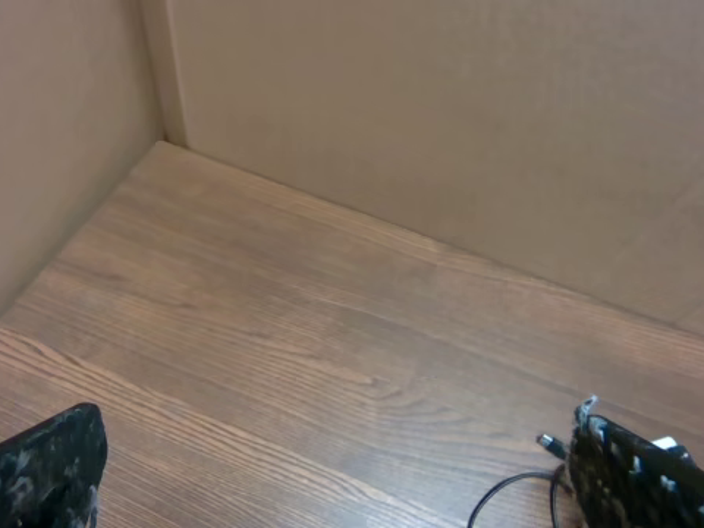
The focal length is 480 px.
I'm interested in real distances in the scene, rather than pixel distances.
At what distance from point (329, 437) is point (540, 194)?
410 millimetres

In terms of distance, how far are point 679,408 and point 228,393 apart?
1.987 feet

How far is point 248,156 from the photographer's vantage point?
763 mm

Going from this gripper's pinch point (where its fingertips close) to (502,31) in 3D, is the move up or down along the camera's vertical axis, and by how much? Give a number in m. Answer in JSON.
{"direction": "up", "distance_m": 0.273}

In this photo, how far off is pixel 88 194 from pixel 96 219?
4.2 centimetres

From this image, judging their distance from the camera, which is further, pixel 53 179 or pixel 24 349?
pixel 53 179

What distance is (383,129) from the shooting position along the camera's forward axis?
0.634 m

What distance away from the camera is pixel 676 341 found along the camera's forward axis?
713mm

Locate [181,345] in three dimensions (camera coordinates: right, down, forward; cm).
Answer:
(-21.9, 10.4, 60.8)

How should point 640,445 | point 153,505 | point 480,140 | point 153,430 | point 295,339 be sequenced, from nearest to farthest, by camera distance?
point 640,445
point 153,505
point 153,430
point 480,140
point 295,339

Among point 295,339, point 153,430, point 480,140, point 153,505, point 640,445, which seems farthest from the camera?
point 295,339

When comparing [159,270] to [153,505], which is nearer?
[153,505]

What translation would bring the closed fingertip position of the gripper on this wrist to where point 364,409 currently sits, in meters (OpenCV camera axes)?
(0.018, 0.148, 0.498)

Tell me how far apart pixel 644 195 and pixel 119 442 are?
2.237ft

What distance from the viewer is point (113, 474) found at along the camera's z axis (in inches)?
20.33

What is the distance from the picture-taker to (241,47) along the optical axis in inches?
24.10

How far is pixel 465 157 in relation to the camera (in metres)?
0.624

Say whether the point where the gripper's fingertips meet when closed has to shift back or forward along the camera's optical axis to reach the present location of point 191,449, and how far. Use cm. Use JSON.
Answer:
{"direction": "forward", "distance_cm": 44.7}

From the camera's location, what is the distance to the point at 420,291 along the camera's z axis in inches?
27.66

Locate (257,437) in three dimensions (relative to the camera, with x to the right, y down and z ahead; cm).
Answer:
(-11.1, 20.5, 55.9)

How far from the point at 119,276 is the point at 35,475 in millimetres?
640

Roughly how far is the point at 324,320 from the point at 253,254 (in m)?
0.148

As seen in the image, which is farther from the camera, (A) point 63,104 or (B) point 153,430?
(A) point 63,104

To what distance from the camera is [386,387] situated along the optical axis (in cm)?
61.3

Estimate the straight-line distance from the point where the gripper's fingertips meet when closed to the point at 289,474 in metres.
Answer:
0.496

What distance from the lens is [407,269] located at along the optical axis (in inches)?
28.41

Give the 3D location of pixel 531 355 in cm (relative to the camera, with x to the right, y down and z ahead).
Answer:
(25.1, 12.8, 66.8)
